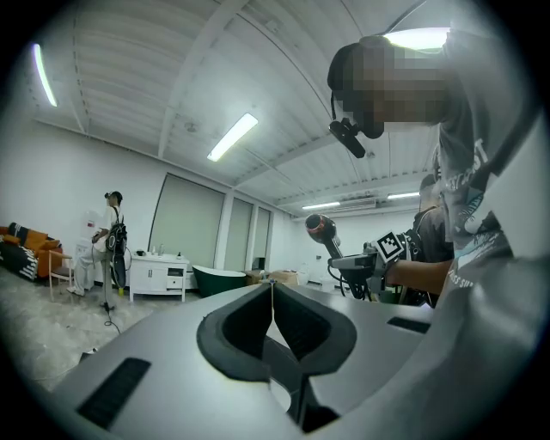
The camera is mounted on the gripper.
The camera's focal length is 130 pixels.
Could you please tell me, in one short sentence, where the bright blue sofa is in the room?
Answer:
The sofa is orange rather than bright blue, and it is at the far left of the room.
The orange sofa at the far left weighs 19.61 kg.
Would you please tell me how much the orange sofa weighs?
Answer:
19.61 kg
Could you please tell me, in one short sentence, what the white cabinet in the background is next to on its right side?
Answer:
The white cabinet is next to a dark green tub.
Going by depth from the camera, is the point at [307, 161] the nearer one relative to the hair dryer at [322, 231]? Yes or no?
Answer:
no
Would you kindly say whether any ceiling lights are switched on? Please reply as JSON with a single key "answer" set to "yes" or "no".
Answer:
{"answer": "yes"}
